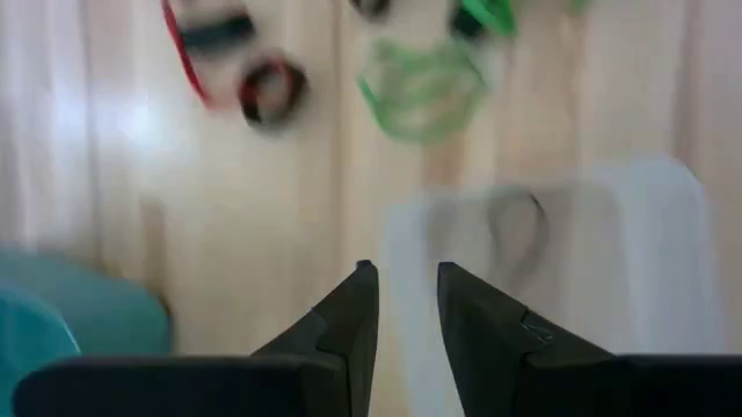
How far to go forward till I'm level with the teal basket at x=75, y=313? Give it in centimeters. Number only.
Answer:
9.8
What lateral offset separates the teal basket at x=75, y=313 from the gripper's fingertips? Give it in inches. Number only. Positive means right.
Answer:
-7.7
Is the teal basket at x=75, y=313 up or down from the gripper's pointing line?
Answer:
down
